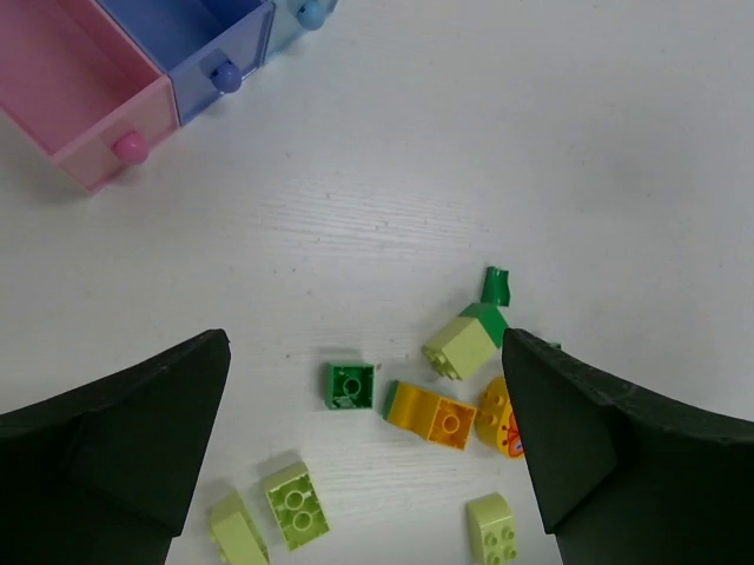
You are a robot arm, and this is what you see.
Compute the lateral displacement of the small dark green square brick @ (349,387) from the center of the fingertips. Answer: 1.7 centimeters left
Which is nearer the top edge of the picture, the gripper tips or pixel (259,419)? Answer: the gripper tips
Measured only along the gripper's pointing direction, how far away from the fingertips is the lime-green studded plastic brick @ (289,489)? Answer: about 1.1 centimeters
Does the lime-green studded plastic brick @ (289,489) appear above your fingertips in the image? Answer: no
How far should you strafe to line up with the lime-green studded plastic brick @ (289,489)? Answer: 5.7 centimeters left
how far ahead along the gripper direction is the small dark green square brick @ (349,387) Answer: about 7.6 centimeters
